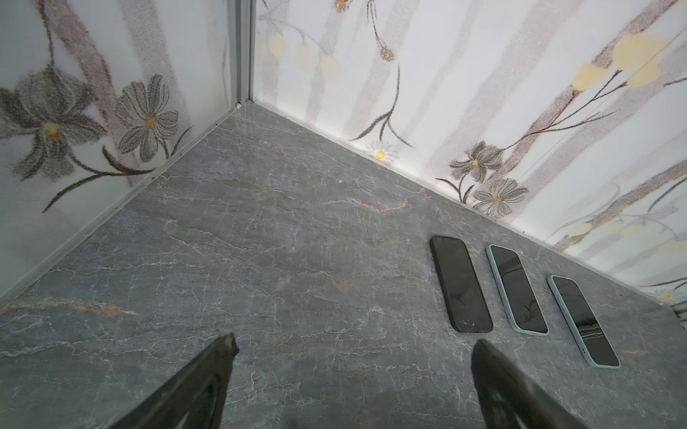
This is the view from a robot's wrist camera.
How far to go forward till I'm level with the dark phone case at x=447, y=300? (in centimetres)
20.8
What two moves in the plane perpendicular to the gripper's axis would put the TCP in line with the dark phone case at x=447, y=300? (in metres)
0.150 right, then 0.190 down
